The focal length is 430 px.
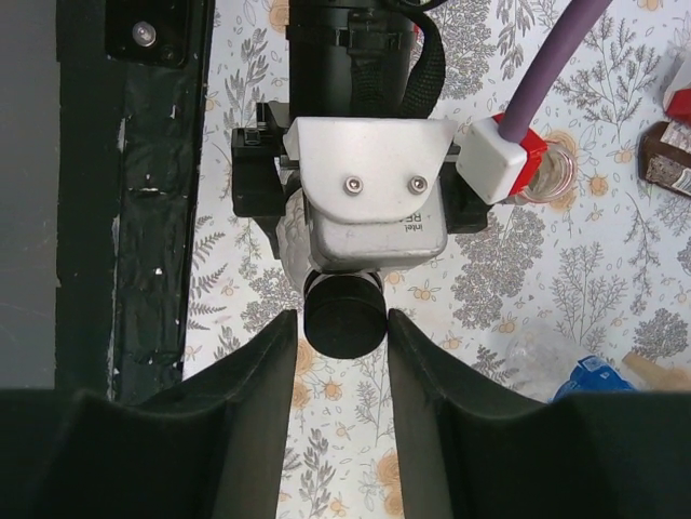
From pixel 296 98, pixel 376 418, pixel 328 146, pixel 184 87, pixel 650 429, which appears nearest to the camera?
pixel 650 429

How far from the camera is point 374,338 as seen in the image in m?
0.148

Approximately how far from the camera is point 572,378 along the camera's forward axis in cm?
33.8

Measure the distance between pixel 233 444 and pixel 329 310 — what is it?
0.079 metres

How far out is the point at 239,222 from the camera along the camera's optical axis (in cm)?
40.3

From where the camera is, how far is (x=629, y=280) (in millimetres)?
435

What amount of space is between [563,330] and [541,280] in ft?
0.198

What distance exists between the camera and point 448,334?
43.4 cm

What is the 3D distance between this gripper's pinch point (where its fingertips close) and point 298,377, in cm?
30.3

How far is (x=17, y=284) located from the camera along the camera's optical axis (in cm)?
40.2

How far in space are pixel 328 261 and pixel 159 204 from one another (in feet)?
1.071

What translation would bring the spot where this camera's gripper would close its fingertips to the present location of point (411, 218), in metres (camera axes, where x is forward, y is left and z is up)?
(-0.019, -0.022, 0.033)

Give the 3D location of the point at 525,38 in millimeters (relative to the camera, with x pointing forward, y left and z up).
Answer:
(389, -166, 209)

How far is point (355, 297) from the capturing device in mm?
140

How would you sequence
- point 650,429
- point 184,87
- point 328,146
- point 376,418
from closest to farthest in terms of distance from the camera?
point 650,429 < point 328,146 < point 184,87 < point 376,418

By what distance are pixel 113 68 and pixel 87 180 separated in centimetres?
10.3

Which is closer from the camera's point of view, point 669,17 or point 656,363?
point 669,17

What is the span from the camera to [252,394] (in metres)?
0.078

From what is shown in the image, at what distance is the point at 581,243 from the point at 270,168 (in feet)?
1.162

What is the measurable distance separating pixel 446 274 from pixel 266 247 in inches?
7.05

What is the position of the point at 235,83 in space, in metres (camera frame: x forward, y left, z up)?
(0.382, 0.099, 0.163)

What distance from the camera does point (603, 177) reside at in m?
0.415

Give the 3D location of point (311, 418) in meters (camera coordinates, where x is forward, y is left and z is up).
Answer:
(0.441, 0.036, -0.161)

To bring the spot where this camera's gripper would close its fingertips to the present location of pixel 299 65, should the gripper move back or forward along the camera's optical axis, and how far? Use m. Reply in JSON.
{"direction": "forward", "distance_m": 0.038}

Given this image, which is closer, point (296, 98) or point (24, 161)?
point (296, 98)

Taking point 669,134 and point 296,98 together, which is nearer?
point 296,98

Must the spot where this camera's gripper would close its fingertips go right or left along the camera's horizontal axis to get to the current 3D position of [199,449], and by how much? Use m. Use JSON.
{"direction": "left", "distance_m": 0.016}
